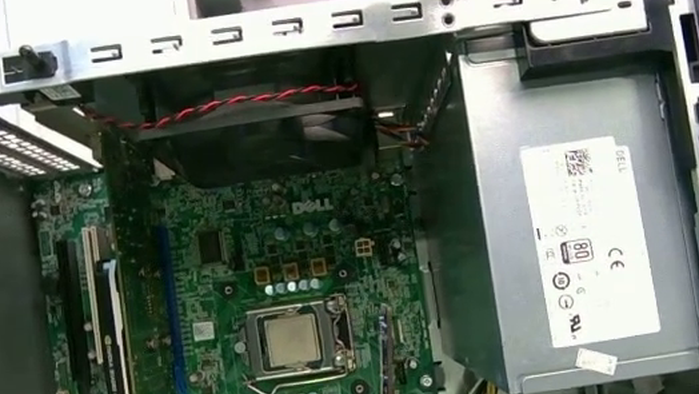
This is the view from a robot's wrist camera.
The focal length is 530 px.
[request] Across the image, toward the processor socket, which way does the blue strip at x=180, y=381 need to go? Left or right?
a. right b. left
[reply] a
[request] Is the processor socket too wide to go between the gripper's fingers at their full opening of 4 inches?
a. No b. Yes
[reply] a
